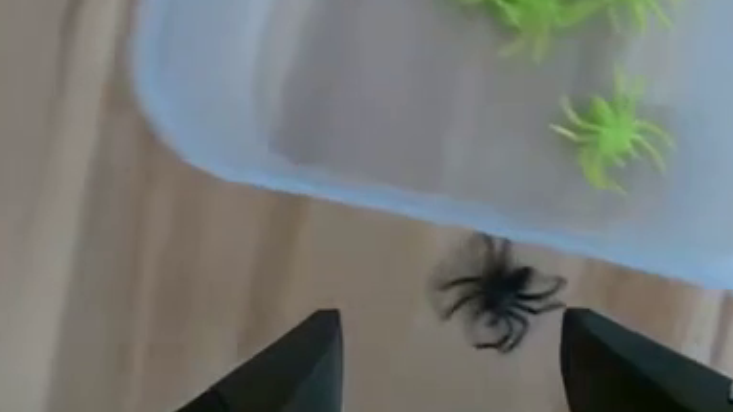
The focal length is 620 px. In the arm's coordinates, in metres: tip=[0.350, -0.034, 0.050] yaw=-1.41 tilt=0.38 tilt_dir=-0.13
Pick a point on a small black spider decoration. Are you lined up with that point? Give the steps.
Small black spider decoration: pixel (490, 288)
Going straight down, the gripper lands at: (418, 297)
Offset right in the image ≈ 0.021 m
Offset up in the image ≈ 0.002 m
Image right, in the arm's axes = (cos(yaw), sin(yaw)) = (cos(-1.41), sin(-1.41)) = (0.160, -0.987)
Image up, in the arm's axes = (-sin(yaw), cos(yaw)) = (0.987, 0.160)
Move = offset right × image right + offset up × image up = 0.021 × (0.160, -0.987) + 0.002 × (0.987, 0.160) = (0.005, -0.020) m
Target = tip + move = (0.350, -0.034) + (0.005, -0.020) = (0.355, -0.054) m
Length of the move = √(0.005² + (-0.020)²) = 0.021 m
Lined up (within 0.02 m)? 0.021 ≥ 0.02, so no
